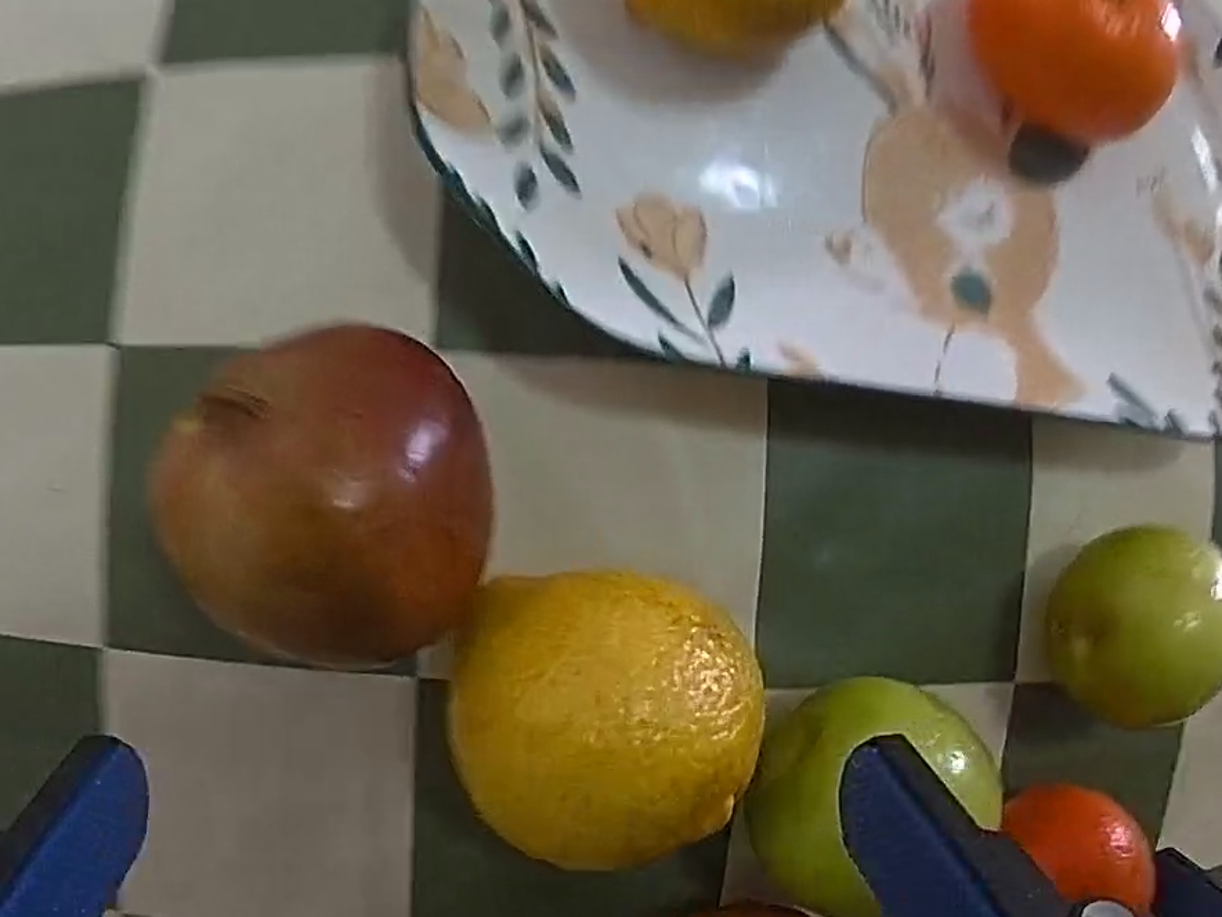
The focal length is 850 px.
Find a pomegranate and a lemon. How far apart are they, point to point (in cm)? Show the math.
Pomegranate: at (326, 495), depth: about 13.6 cm
Lemon: at (607, 719), depth: about 13.9 cm
Gap in the image plane: about 6.0 cm
Depth gap = 13.9 - 13.6 = 0.3 cm
Straight-line distance = sqrt(gap in the image plane^2 + depth gap^2) = sqrt(6.0^2 + 0.3^2) = 6.0 cm
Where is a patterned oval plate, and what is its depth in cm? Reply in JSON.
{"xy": [1160, 288], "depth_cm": 18.2}
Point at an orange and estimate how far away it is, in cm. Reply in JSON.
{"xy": [1073, 28], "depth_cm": 14.2}
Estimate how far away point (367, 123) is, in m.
0.191
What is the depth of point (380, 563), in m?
0.139
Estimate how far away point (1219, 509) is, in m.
0.192
